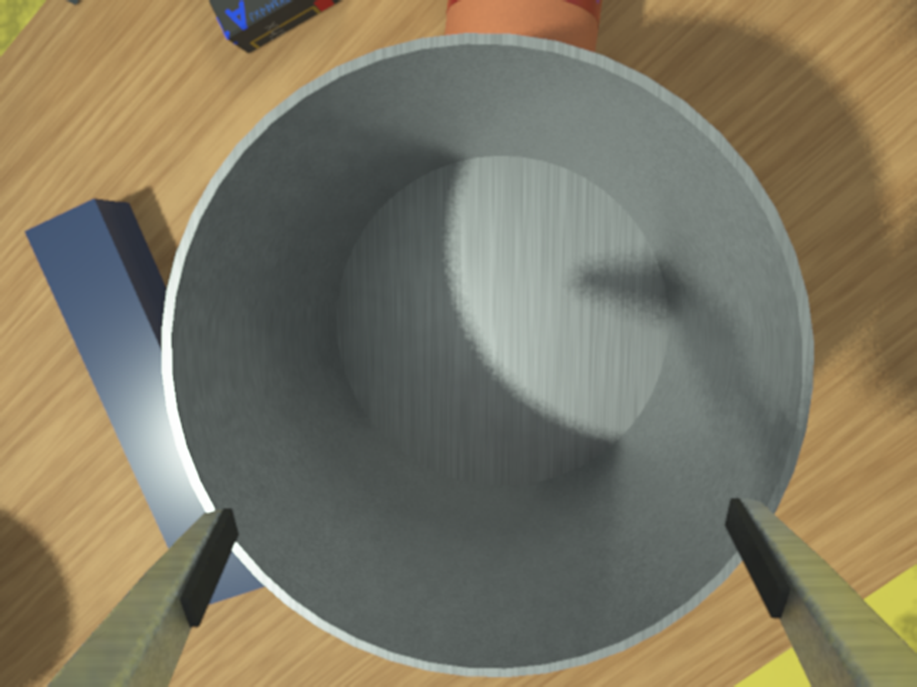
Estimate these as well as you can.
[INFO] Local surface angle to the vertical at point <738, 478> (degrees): 3
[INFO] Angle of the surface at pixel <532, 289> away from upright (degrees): 90
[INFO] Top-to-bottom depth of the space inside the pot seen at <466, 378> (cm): 9
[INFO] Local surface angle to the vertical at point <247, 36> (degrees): 1
